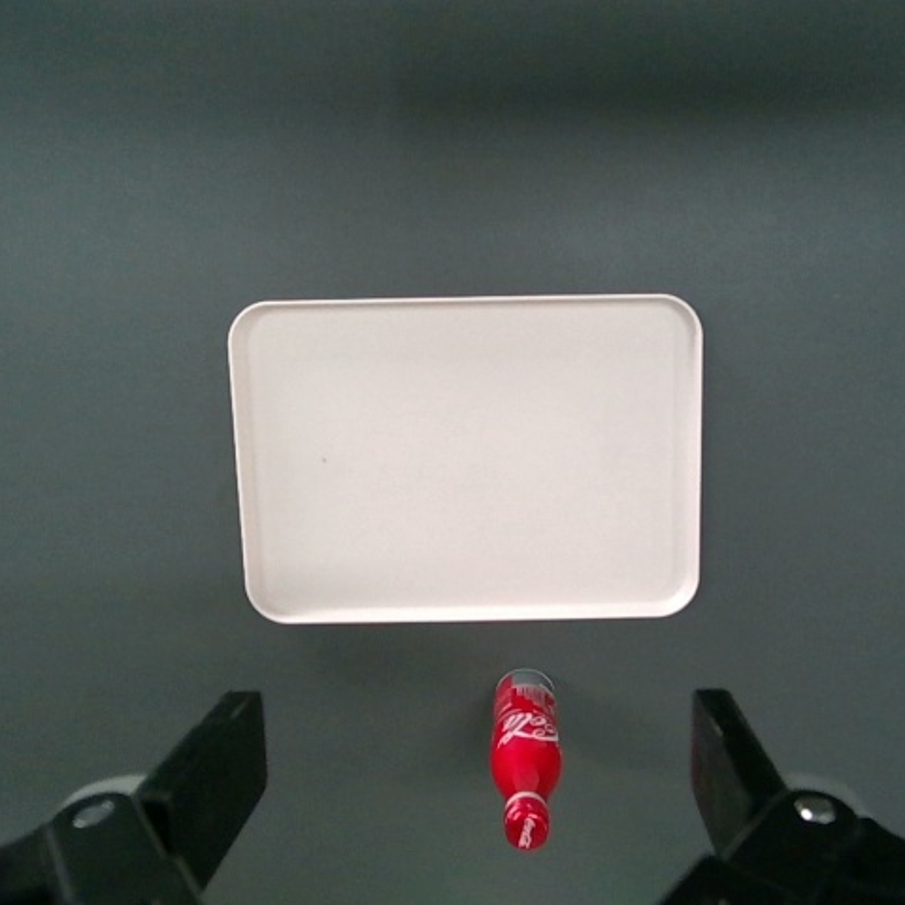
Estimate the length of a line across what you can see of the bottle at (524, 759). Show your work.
Actual span ≈ 5.0 cm
Edges: (491, 759), (560, 759)
Span in the image = 560 - 491 = 69 px
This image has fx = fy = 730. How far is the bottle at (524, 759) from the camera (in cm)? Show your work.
Depth = focal length · actual span / span in the image = 730 · 5.0 / 69 = 52.9 cm
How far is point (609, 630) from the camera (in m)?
0.621
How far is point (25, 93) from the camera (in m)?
0.555
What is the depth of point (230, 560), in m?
0.605
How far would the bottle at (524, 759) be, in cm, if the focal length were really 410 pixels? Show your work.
Depth = focal length · actual span / span in the image = 410 · 5.0 / 69 = 29.7 cm
